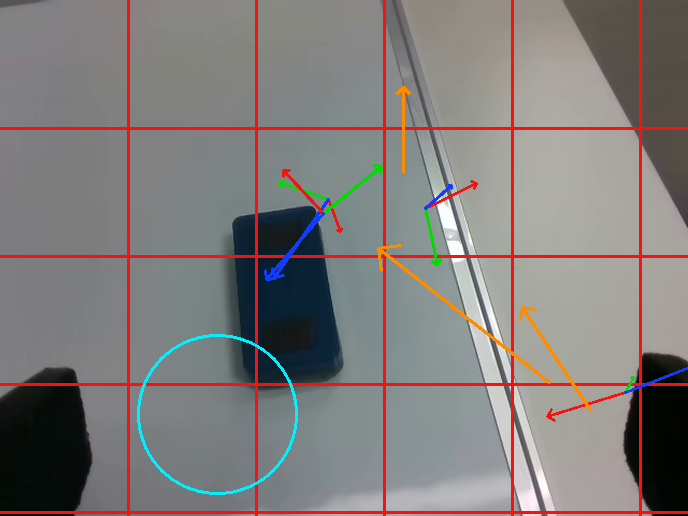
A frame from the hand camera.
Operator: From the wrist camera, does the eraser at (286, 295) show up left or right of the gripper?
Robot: Left
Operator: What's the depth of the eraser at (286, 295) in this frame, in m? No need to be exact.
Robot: 0.39 metres
